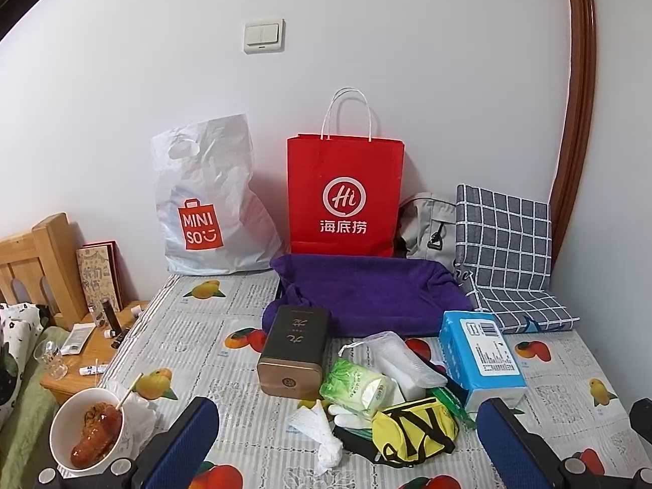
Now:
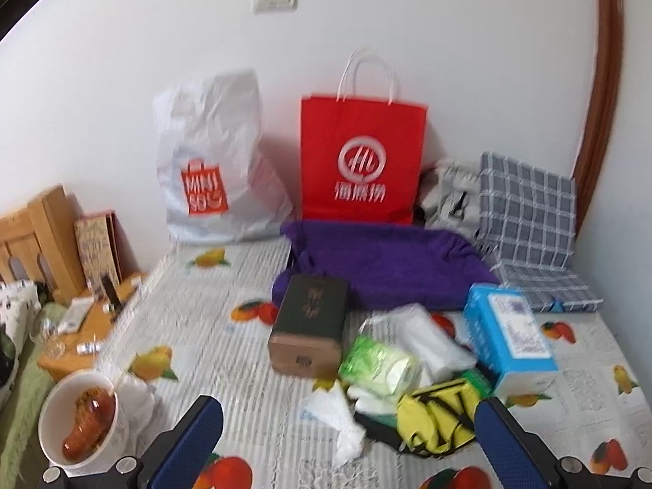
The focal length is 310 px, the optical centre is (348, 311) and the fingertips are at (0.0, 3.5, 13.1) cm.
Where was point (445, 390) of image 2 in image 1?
[416, 406]
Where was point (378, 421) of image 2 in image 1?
[356, 434]
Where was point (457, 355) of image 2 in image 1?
[427, 375]
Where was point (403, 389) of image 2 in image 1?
[376, 405]
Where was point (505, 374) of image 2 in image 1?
[473, 391]
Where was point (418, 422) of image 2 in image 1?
[390, 435]
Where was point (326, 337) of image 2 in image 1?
[309, 361]
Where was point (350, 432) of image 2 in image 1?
[328, 444]
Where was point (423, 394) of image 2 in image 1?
[395, 410]
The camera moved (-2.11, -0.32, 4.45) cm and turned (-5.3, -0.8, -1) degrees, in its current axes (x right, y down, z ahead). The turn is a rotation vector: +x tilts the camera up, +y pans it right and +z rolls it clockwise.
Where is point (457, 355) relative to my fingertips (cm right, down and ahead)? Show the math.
Same point in image 1: (427, 375)
Lens distortion: too large to triangulate
Estimated depth ≈ 34.1 cm
Right of the camera ≈ 12.6 cm
Down from the camera ≈ 5.1 cm
From the fingertips = (right, down, depth) − fingertips = (12.6, 5.1, 34.1) − (0.0, 3.5, 13.1) = (12.6, 1.6, 21.0) cm
Between the fingers? no
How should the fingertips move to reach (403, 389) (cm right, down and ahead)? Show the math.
Same point in image 1: (376, 405)
Lens distortion: small
Without the rotation = (376, 405) rotated by (5.3, 0.8, 1) degrees = (378, 375)
Shift in x = 378 − 403 = -25 px
Pixels from centre = 378 − 348 = 30 px
Depth = (focal length × move right − pixels from centre × move ahead) ÷ shift = (310 × (-2.11) − 30 × 4.45) ÷ (-25) = (-654.1 − 133.5) ÷ (-25) = -787.6 ÷ (-25) = 31.5 cm
Right of the camera ≈ 5.7 cm
Down from the camera ≈ 8.1 cm
From the fingertips = (right, down, depth) − fingertips = (5.7, 8.1, 31.5) − (0.0, 3.5, 13.1) = (5.7, 4.6, 18.4) cm
Between the fingers? no
